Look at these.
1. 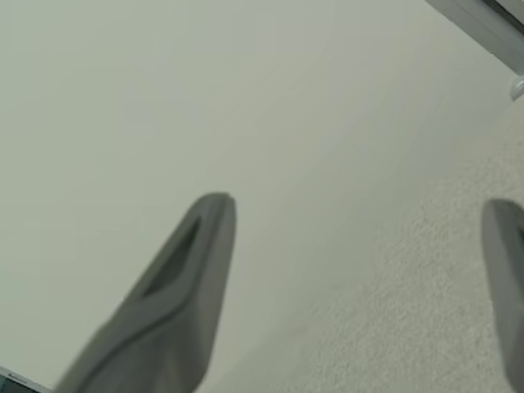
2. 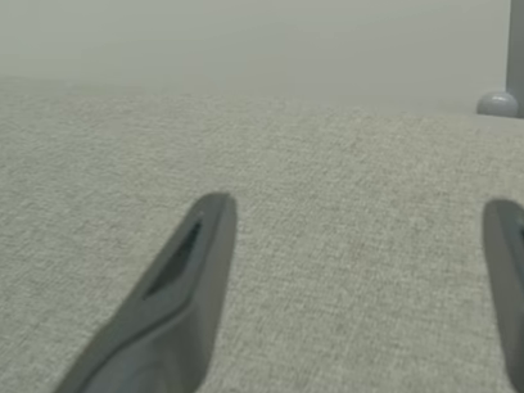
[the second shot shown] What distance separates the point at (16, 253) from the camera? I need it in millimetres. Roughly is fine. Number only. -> 235
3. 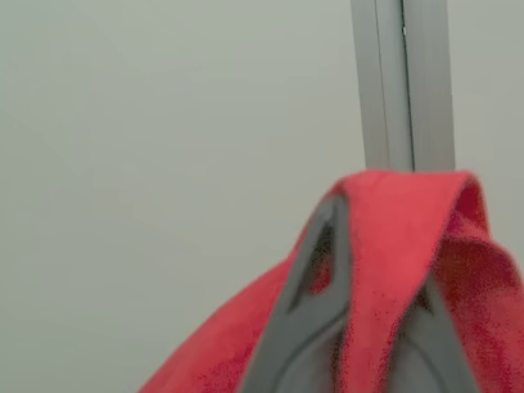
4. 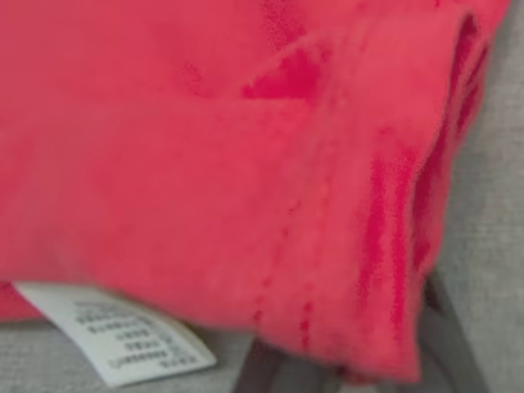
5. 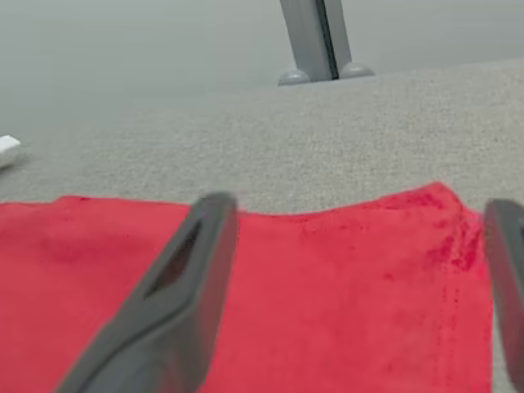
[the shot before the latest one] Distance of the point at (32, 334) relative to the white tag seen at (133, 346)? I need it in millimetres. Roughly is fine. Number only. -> 33
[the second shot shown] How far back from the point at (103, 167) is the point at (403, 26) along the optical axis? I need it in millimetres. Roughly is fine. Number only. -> 284
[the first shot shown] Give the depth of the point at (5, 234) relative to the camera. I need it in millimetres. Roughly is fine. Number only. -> 992
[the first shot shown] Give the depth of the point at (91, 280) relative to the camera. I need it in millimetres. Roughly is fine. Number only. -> 1019
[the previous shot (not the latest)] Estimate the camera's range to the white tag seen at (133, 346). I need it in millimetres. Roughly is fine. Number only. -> 119
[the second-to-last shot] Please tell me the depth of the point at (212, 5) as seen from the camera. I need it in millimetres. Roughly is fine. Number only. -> 161
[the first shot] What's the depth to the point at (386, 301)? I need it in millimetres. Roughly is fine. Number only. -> 377
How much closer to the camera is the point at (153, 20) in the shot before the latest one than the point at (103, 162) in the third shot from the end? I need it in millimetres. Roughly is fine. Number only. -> 414
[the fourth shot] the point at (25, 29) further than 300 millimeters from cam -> no
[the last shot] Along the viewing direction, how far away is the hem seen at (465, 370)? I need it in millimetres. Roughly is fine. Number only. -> 184
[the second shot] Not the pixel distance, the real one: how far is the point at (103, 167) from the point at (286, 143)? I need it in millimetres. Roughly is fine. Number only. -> 80
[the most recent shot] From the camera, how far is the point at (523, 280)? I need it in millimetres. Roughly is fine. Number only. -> 83
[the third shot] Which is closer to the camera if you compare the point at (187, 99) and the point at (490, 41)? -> point at (490, 41)
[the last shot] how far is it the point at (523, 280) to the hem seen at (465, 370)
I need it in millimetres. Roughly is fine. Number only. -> 112
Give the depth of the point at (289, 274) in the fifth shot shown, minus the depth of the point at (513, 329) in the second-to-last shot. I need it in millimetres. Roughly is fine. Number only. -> 140
